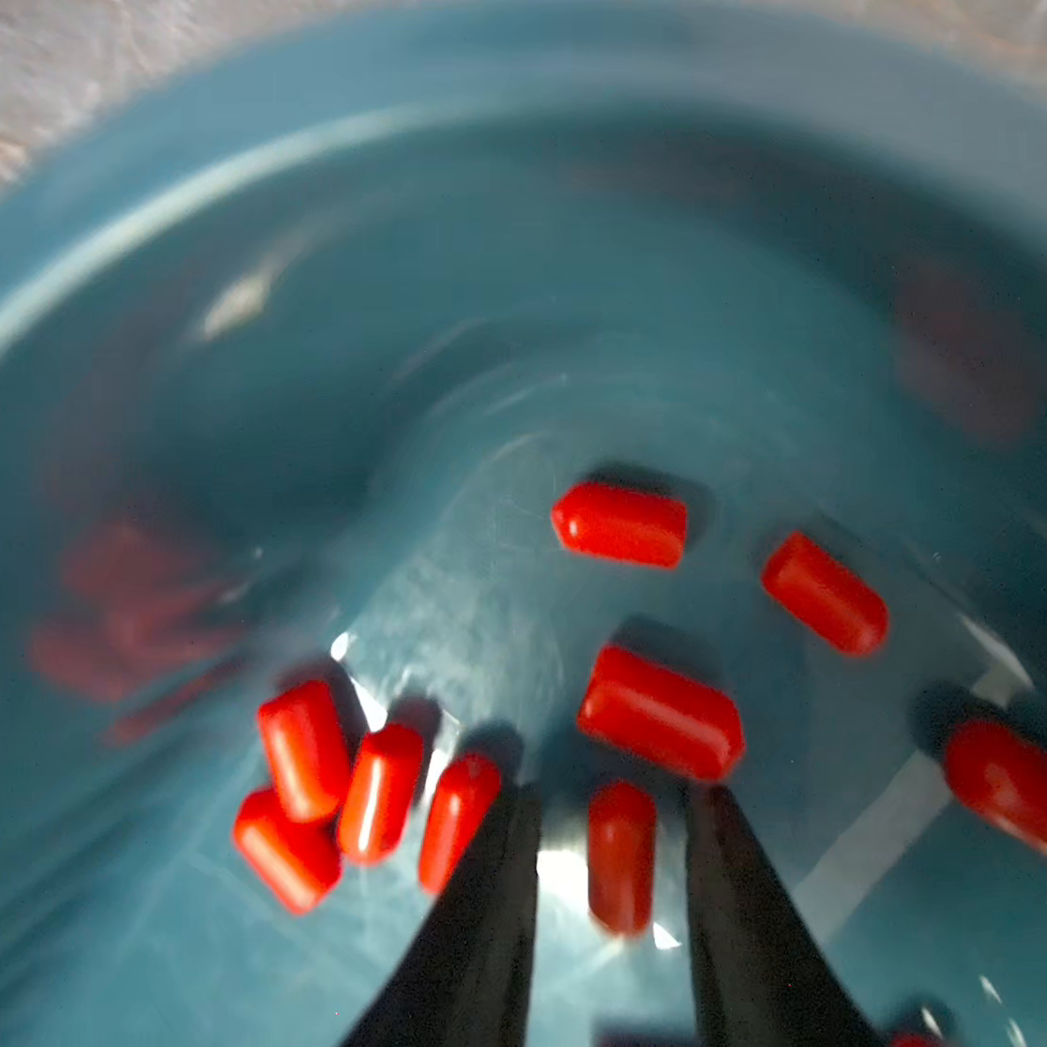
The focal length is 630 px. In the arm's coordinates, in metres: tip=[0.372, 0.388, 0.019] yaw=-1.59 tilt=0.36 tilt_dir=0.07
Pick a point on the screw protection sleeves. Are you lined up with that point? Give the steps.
Screw protection sleeves: at (663, 712)
Going straight down, the gripper lands at: (607, 832)
Error right in the picture: about 0.008 m
Error up in the picture: about 0.019 m
Picture right, in the arm's axes = (cos(yaw), sin(yaw)) = (cos(-1.59), sin(-1.59)) = (-0.019, -1.000)
Picture up, in the arm's axes = (-sin(yaw), cos(yaw)) = (1.000, -0.019)
Move = error right * picture right + error up * picture up = 0.008 * (-0.019, -1.000) + 0.019 * (1.000, -0.019) = (0.019, -0.008) m
Goal = tip + move = (0.372, 0.388) + (0.019, -0.008) = (0.391, 0.380) m
Length of the move = sqrt(0.019^2 + (-0.008)^2) = 0.021 m
Lined up (within 0.02 m)? 0.021 >= 0.02, so no
